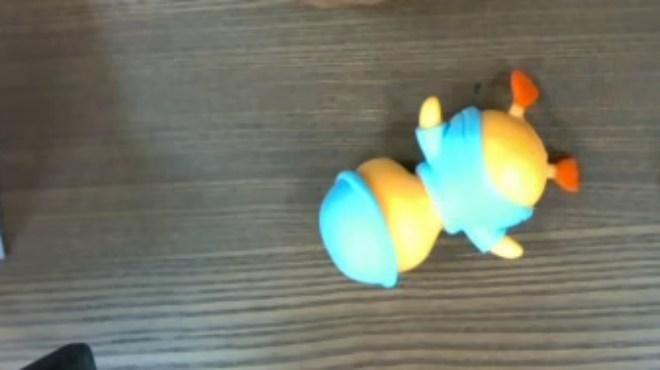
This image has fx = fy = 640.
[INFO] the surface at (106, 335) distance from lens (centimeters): 34.2
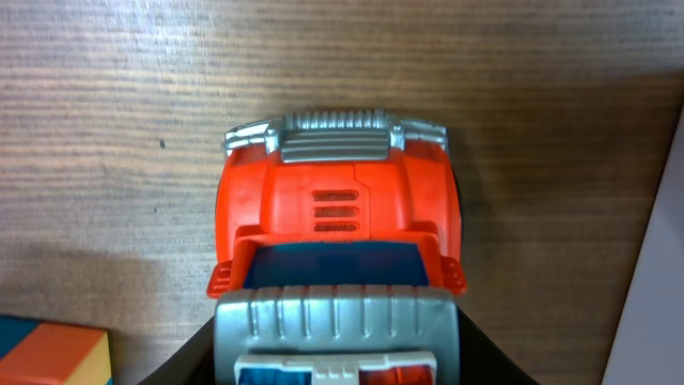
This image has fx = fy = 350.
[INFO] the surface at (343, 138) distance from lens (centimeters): 8.4
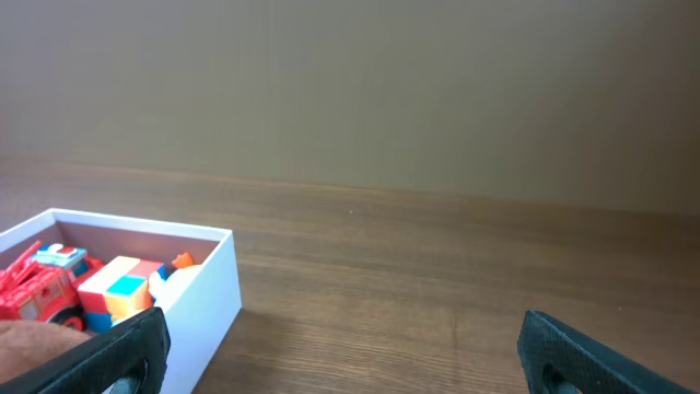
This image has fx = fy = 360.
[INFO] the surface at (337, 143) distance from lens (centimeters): 61.1
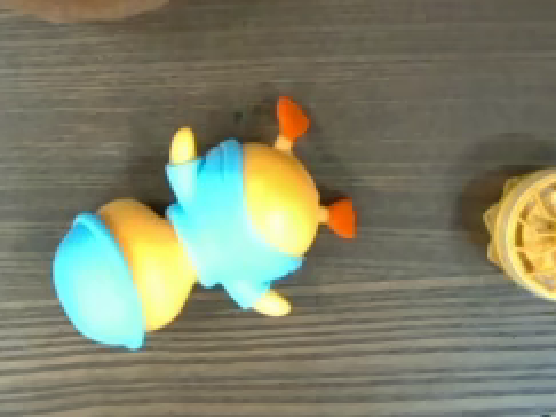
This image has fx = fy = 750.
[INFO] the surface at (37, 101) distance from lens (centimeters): 29.5
